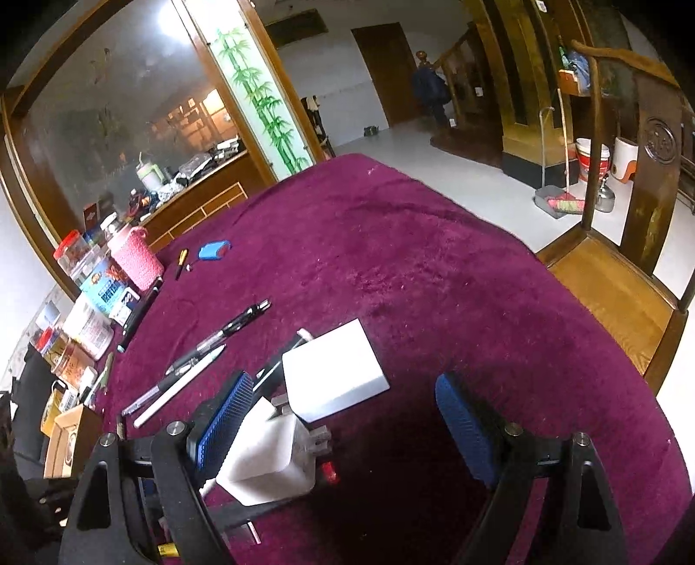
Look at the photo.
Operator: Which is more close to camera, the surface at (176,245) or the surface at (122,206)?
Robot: the surface at (176,245)
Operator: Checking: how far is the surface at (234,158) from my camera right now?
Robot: 98.4 cm
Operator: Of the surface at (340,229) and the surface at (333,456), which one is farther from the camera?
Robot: the surface at (340,229)
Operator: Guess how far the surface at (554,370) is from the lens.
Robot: 11.5 cm
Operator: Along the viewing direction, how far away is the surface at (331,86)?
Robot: 321.6 cm
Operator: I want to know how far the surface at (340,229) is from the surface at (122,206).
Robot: 149.4 cm
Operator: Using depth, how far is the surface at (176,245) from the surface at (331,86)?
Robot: 415.7 cm
